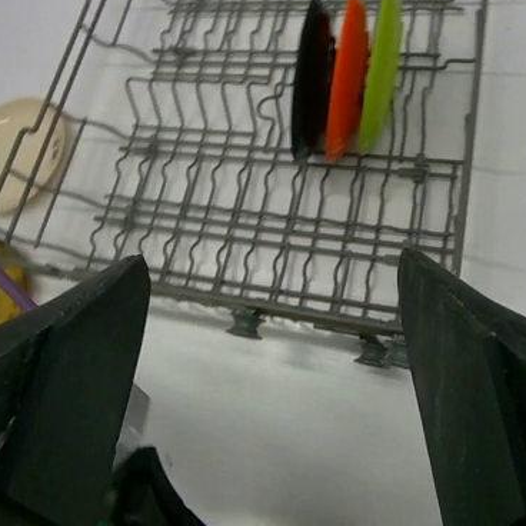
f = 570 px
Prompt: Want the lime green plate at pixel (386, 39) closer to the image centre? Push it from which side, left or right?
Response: right

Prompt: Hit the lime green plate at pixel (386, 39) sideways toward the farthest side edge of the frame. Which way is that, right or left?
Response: left

